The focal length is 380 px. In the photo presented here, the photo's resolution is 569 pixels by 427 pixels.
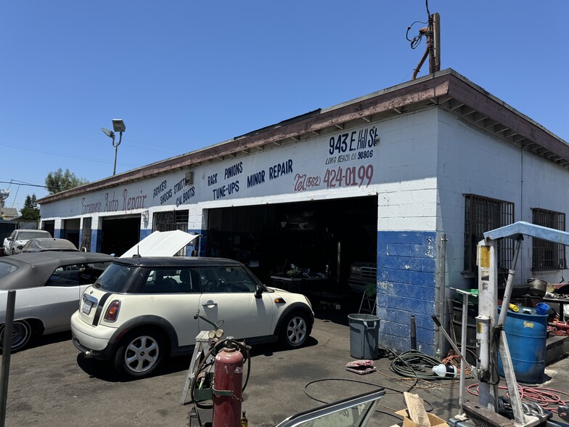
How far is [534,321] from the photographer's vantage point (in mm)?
5516

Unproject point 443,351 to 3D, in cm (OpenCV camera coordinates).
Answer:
(257, 223, 623)

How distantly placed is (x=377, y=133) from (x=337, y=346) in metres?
4.11

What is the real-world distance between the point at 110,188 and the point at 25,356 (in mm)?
13616

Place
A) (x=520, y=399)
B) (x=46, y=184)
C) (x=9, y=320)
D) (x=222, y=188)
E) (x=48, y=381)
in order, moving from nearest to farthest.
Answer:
(x=9, y=320)
(x=520, y=399)
(x=48, y=381)
(x=222, y=188)
(x=46, y=184)

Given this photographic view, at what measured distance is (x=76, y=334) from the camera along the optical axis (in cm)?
540

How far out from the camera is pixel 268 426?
396 centimetres

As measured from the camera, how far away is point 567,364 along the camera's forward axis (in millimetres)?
6449

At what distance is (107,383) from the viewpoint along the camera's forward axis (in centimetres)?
498

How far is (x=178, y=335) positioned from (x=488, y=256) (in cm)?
411

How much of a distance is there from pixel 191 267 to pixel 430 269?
3.86 meters

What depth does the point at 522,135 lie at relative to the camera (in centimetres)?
817

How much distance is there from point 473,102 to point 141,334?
21.5 ft

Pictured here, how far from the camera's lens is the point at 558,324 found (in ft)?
24.3

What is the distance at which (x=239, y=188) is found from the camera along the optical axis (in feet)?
35.2

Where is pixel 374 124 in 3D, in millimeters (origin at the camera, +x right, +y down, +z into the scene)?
(1756, -1742, 7516)

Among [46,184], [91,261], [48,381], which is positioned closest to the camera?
[48,381]

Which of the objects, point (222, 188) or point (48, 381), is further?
point (222, 188)

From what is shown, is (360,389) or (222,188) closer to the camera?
(360,389)

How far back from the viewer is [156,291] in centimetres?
547

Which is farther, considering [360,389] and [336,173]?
[336,173]

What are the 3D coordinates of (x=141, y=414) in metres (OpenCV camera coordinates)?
(-1.55, 2.17, 4.15)

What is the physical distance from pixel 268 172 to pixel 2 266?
19.1ft
